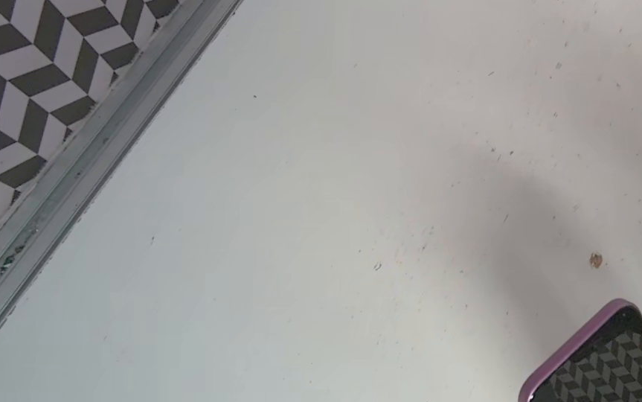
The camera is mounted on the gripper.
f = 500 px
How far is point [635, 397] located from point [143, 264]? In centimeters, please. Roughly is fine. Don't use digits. Thirty-one centimetres.
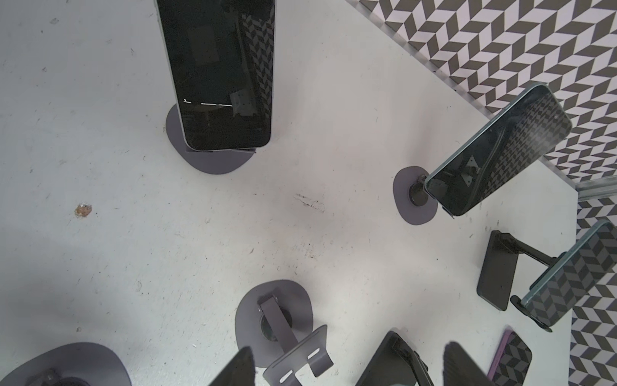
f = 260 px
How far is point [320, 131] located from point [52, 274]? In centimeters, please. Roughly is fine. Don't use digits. Twenty-eight centimetres.
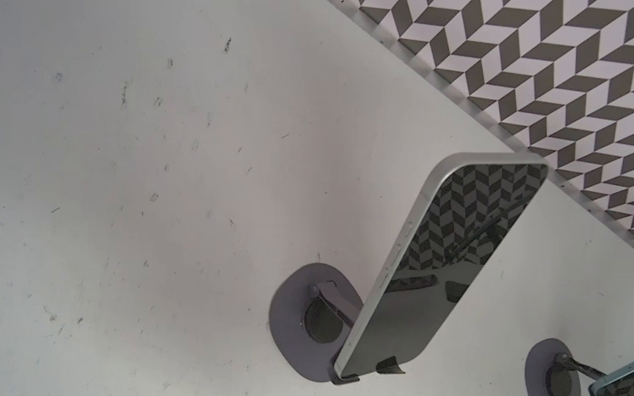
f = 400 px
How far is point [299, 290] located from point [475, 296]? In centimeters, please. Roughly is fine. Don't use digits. Nineteen centimetres.
